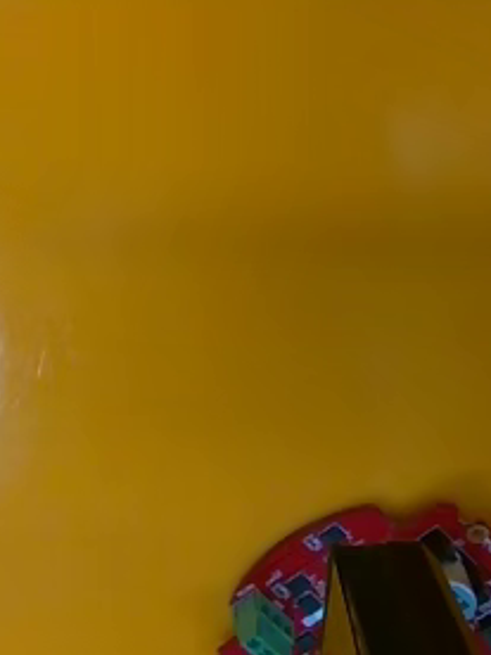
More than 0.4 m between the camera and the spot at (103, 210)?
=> Nope
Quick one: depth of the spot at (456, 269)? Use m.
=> 0.235 m
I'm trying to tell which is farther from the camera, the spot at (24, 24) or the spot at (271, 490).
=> The spot at (271, 490)
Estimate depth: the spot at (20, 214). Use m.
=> 0.209 m
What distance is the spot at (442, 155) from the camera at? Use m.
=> 0.217 m
